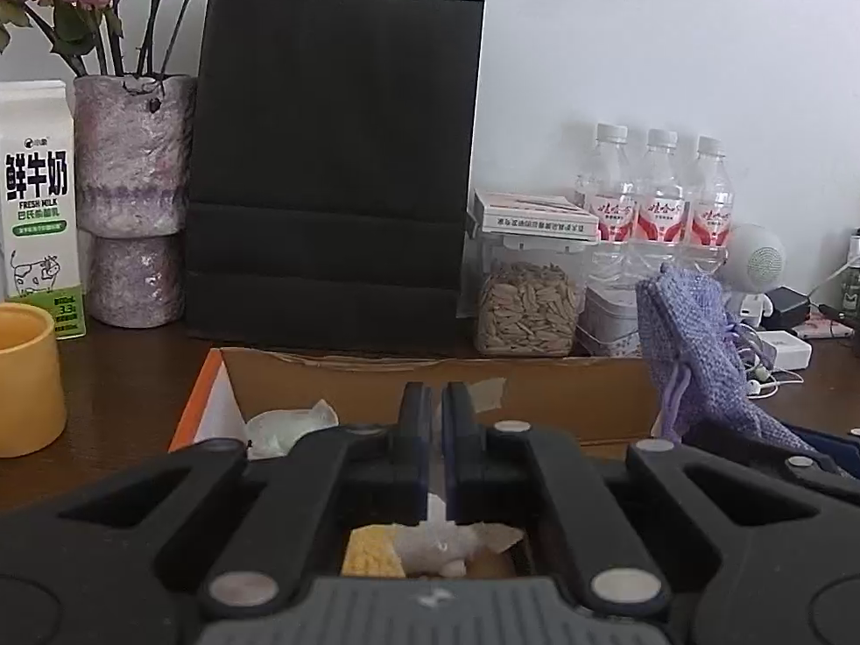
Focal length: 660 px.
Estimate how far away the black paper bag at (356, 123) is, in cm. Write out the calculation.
True size ~ 24.8 cm
Edge pixels: (197, 111), (471, 133)
Size in pixels = sqrt((471 - 197)**2 + (133 - 111)**2) = 275 px
Distance = focal length * true size / size in pixels = 660 * 24.8 / 275 = 59.5 cm
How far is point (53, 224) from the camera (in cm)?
51.0
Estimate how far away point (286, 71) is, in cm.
55.8
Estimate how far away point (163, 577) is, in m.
0.061
